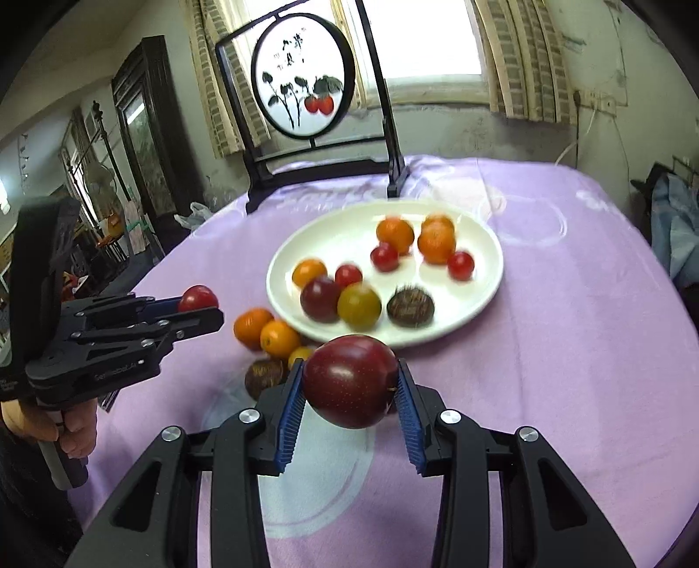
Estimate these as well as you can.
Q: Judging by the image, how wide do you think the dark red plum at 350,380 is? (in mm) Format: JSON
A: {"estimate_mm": 37}
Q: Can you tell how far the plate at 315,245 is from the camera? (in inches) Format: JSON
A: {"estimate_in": 14.1}
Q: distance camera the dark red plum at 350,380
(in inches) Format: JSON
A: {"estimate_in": 3.8}
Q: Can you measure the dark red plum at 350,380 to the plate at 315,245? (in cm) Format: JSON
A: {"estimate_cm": 28.4}
